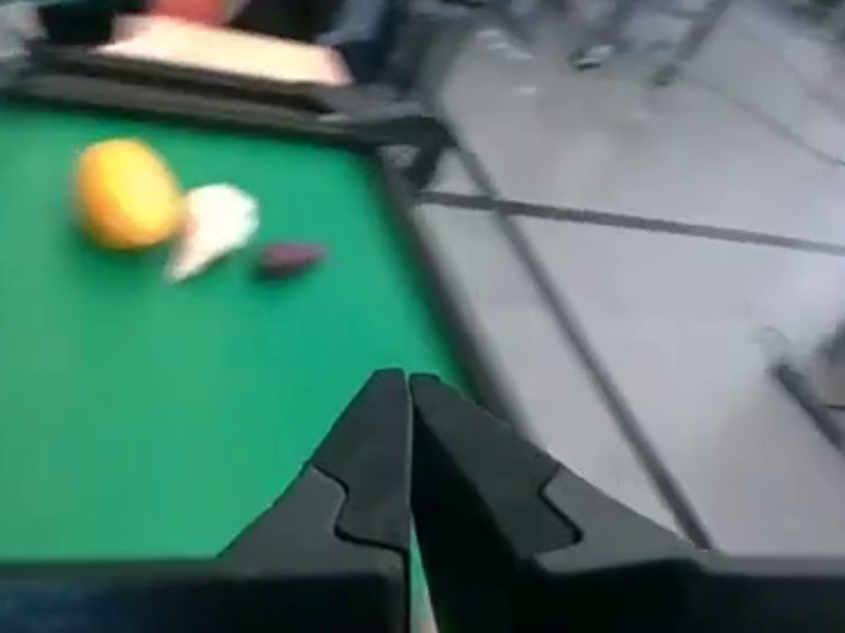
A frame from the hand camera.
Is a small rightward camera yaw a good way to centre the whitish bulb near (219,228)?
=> no
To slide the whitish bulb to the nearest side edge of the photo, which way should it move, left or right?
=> left
